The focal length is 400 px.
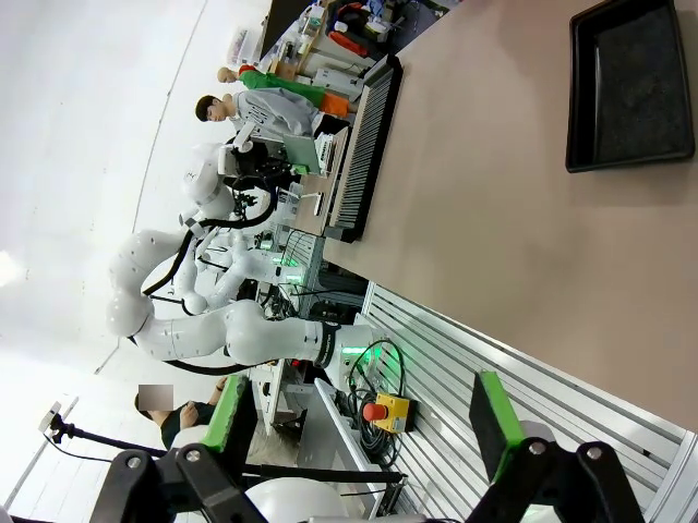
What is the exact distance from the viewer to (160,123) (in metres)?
4.583

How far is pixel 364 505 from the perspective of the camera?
79.8 centimetres

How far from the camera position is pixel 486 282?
45.5 centimetres

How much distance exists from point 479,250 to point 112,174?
5.356m

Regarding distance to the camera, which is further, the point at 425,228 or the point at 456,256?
the point at 425,228

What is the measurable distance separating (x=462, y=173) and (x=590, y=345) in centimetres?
33.8

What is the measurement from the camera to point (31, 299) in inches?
167.35

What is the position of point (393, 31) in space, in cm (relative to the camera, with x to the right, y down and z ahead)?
(50.1, -279.9, 398.8)

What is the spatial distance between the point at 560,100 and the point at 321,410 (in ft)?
3.606

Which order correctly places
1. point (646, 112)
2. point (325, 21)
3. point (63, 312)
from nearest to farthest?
point (646, 112) → point (325, 21) → point (63, 312)

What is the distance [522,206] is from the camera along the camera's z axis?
1.364ft

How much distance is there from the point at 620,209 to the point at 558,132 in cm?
13.2

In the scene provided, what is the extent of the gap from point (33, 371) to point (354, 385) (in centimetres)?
441.0

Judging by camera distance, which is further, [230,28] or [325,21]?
[230,28]

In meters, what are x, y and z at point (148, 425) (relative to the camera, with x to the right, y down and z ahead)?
(-2.061, 1.589, 3.441)

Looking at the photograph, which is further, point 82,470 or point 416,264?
point 82,470

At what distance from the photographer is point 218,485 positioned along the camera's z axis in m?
0.090

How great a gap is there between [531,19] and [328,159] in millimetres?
1798

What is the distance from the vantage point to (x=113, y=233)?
15.257 feet

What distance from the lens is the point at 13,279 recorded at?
4081 mm

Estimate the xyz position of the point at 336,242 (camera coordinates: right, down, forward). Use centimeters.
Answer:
(-3.9, -8.0, 112.1)

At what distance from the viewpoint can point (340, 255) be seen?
1044 mm

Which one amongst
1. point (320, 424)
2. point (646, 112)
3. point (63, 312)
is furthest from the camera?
point (63, 312)
